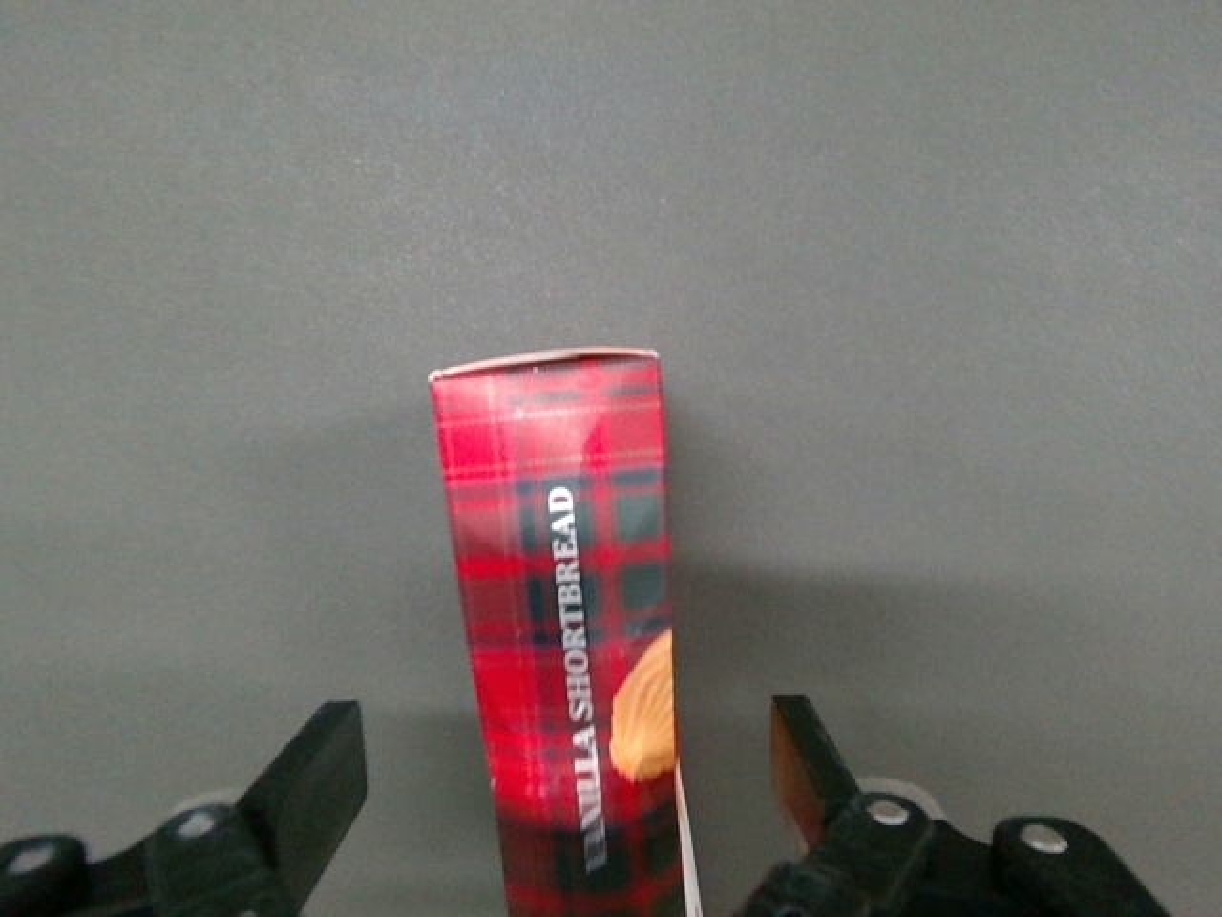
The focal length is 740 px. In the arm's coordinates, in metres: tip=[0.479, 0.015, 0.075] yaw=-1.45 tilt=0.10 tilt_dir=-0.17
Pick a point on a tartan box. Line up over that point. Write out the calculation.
Tartan box: pixel (566, 572)
Spot straight below the gripper: (561, 705)
Error right in the picture ~ 0.003 m
Error up in the picture ~ 0.037 m
Picture right, in the arm's axes = (cos(yaw), sin(yaw)) = (cos(-1.45), sin(-1.45)) = (0.121, -0.993)
Picture up, in the arm's axes = (-sin(yaw), cos(yaw)) = (0.993, 0.121)
Move = error right * picture right + error up * picture up = 0.003 * (0.121, -0.993) + 0.037 * (0.993, 0.121) = (0.037, 0.001) m
Target = tip + move = (0.479, 0.015) + (0.037, 0.001) = (0.516, 0.016) m
Length of the move = sqrt(0.037**2 + 0.001**2) = 0.037 m
Lined up before moving (within 0.02 m)? 0.037 >= 0.02, so no
